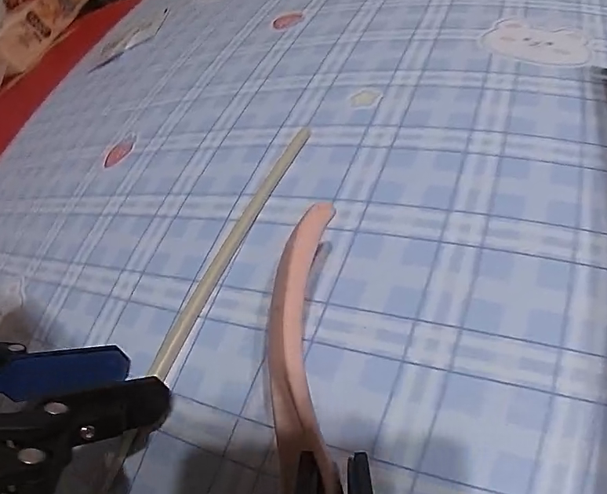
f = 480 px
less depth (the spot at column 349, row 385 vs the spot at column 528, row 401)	spot at column 528, row 401
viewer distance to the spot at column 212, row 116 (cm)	29.6
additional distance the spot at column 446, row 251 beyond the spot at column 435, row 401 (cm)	3.2
